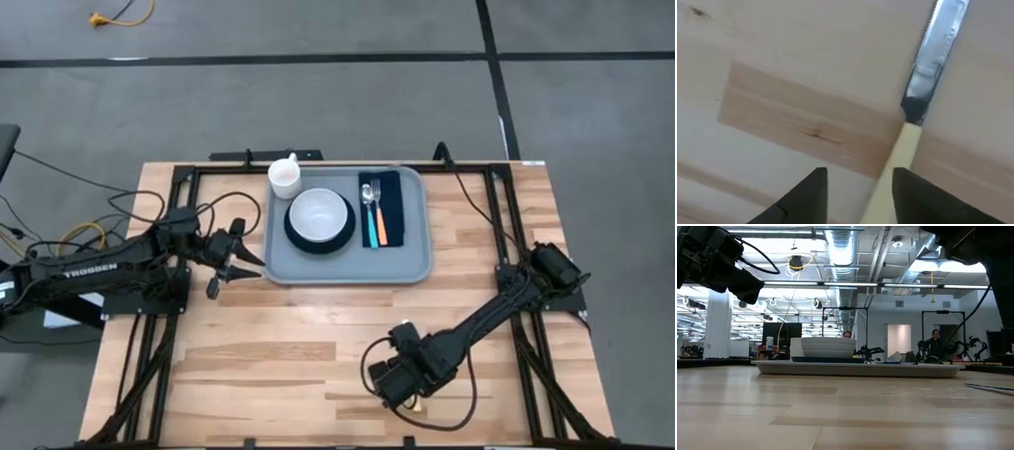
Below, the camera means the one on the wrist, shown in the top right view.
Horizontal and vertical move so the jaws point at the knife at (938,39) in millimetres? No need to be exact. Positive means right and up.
[42, 47]

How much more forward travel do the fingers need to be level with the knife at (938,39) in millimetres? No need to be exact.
55

